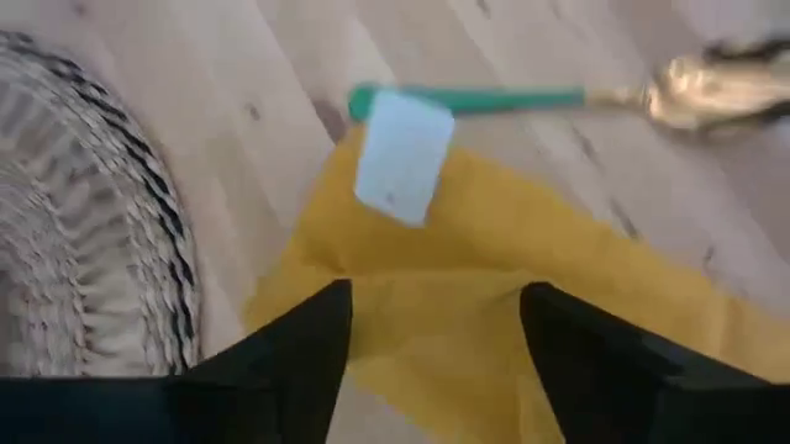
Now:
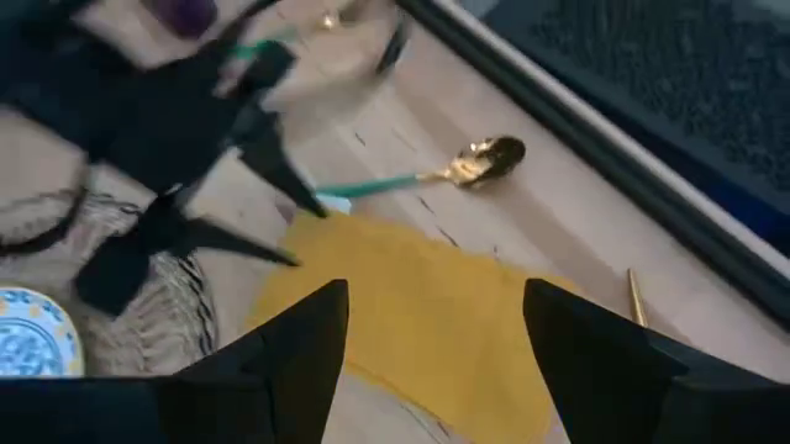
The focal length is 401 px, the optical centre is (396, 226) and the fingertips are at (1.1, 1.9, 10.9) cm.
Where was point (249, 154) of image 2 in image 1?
out of view
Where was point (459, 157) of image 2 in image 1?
[673, 71]
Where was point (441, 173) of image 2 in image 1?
[629, 95]
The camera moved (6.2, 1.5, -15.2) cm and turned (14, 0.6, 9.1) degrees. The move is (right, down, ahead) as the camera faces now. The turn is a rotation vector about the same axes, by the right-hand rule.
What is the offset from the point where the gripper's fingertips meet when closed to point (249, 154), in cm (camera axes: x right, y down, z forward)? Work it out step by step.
Same point in image 1: out of view, so can't triangulate
Estimated depth ≈ 25.8 cm
Right of the camera = (x − centre x) × depth ÷ focal length = (249 − 396) × 25.8 ÷ 401 = -9.5 cm
Down from the camera = (y − centre y) × depth ÷ focal length = (154 − 226) × 25.8 ÷ 401 = -4.6 cm
Offset = (right, down, depth) − fingertips = (-9.5, -4.6, 25.8) − (1.1, 1.9, 10.9) = (-10.6, -6.5, 14.9) cm
Between the fingers? no
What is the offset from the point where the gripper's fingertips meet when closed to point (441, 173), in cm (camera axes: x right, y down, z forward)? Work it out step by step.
Same point in image 1: (629, 95)
Lens distortion: small
With the camera's turn undone = (629, 95) rotated by (-14, -0.6, -9.1) degrees = (596, 165)
Parallax in x = 596 − 441 = 155 px
Pixels from centre = 596 − 396 = 200 px
Depth = (focal length × move right − pixels from centre × move ahead) ÷ parallax = (401 × 6.2 − 200 × (-15.2)) ÷ 155 = (2486.2 − (-3040)) ÷ 155 = 5526.2 ÷ 155 = 35.7 cm
Right of the camera = (x − centre x) × depth ÷ focal length = (441 − 396) × 35.7 ÷ 401 = 4.0 cm
Down from the camera = (y − centre y) × depth ÷ focal length = (173 − 226) × 35.7 ÷ 401 = -4.7 cm
Offset = (right, down, depth) − fingertips = (4.0, -4.7, 35.7) − (1.1, 1.9, 10.9) = (2.9, -6.6, 24.8) cm
Between the fingers? no
